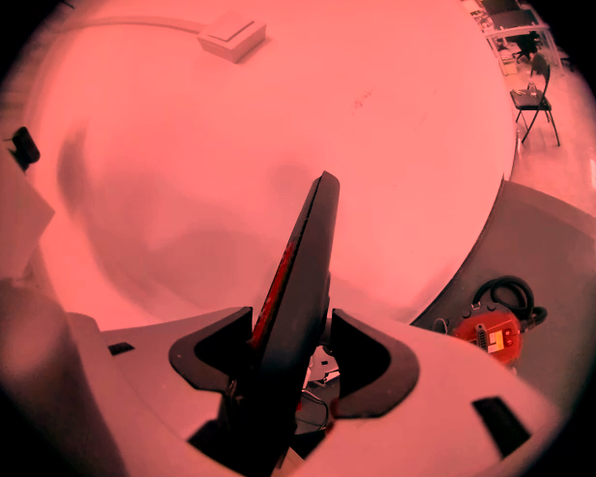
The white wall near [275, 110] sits 202 millimeters from the camera.
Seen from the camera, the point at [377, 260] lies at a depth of 371 millimeters.
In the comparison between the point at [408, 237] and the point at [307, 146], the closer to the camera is the point at [307, 146].
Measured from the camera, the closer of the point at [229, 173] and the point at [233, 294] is the point at [229, 173].
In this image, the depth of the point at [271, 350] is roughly 75 millimeters.
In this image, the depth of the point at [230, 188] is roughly 239 millimeters.
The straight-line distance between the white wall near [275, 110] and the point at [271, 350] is 316 millimeters.
